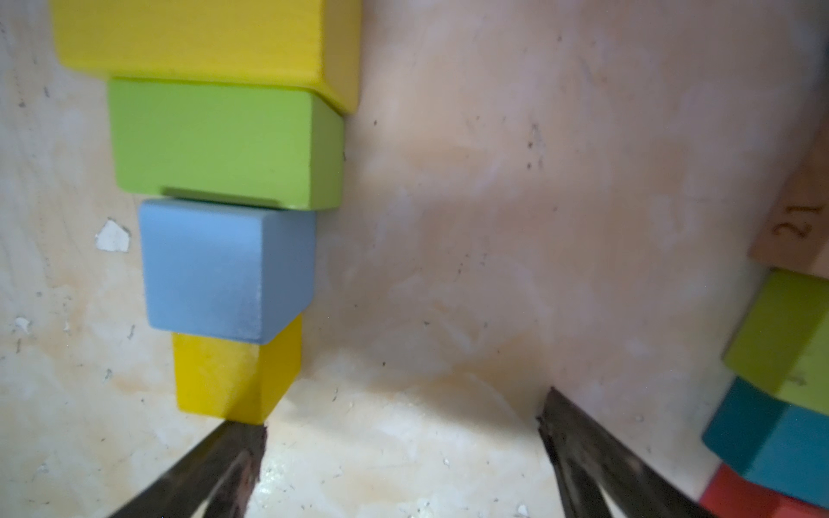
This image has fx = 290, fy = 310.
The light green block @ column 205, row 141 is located 9.2 cm from the end effector's fingertips.
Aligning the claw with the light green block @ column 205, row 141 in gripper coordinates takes 4.7 cm to the left and 7.9 cm up.
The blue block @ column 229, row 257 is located 7.0 cm from the end effector's fingertips.
